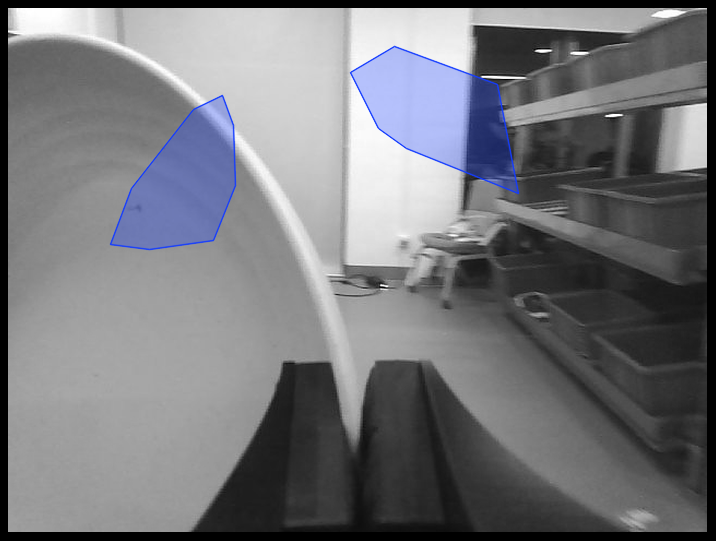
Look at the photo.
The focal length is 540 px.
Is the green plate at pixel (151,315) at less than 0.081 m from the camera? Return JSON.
{"answer": false}
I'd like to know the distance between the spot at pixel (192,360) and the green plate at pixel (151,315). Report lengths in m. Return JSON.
{"answer_m": 0.018}
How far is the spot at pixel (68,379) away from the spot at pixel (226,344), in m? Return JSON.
{"answer_m": 0.055}
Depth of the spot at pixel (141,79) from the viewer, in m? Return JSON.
{"answer_m": 0.133}
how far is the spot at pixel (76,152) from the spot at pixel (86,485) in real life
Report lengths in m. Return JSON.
{"answer_m": 0.098}
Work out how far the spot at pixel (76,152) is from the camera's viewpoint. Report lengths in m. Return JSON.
{"answer_m": 0.160}
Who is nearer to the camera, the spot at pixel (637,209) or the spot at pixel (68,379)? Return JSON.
{"answer": "spot at pixel (68,379)"}
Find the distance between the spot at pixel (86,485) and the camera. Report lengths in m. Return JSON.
{"answer_m": 0.161}
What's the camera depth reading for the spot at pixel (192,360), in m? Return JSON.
{"answer_m": 0.152}
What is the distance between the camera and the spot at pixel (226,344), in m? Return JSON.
{"answer_m": 0.149}
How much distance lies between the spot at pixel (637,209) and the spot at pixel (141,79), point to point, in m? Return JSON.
{"answer_m": 1.509}
